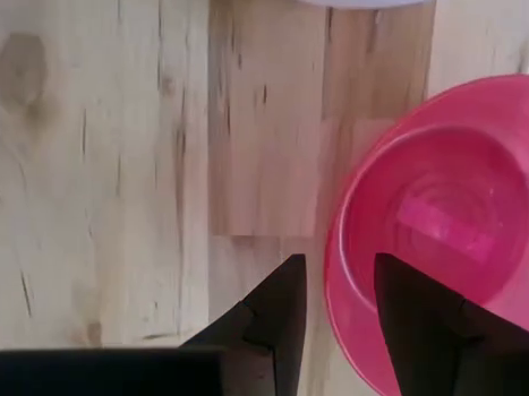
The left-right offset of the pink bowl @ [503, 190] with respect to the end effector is 73 mm to the right.
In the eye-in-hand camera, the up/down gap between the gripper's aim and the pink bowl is 6 mm up.
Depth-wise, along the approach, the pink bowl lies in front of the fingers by 55 mm.
